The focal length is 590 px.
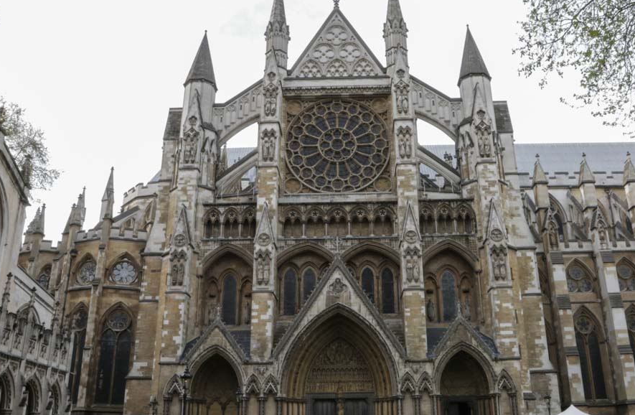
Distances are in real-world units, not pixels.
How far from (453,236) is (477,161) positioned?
4065 mm

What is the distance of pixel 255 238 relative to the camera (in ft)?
93.2

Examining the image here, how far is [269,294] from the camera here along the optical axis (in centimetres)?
2737

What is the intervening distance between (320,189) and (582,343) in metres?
20.6

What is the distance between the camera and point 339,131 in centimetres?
3227

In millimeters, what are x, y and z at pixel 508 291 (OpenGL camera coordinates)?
(8826, -3860, -26990)

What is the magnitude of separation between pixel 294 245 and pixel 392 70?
11.1 metres

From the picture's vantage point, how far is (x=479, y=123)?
30.3 meters

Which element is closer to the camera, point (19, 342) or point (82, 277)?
point (19, 342)

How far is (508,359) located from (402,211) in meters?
8.33

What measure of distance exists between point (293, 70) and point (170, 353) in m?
16.9

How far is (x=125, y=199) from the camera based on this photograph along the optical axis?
159ft

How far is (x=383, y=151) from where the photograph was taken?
31.8 metres

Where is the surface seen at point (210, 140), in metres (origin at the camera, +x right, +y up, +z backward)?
(-5.67, 3.57, -31.59)

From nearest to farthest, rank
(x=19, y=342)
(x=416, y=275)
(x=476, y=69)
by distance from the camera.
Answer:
1. (x=19, y=342)
2. (x=416, y=275)
3. (x=476, y=69)

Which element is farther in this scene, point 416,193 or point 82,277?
point 82,277

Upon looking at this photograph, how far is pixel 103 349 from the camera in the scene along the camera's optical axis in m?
34.2

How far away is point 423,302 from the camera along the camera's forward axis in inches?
1060

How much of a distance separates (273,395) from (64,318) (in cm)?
1602

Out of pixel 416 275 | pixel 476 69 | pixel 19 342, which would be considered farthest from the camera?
pixel 476 69

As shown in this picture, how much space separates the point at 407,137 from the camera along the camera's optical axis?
30.1 m

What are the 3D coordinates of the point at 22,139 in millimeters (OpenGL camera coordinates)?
(-14517, 3348, -29641)

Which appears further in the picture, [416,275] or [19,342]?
[416,275]
